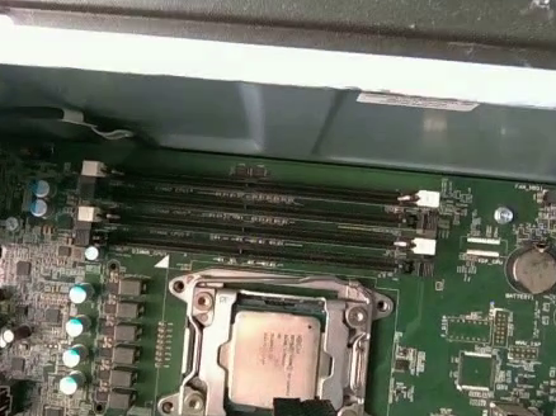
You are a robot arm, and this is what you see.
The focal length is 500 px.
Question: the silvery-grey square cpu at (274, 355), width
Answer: 41 mm or so.

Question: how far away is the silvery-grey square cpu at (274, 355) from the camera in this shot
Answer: Around 223 mm.

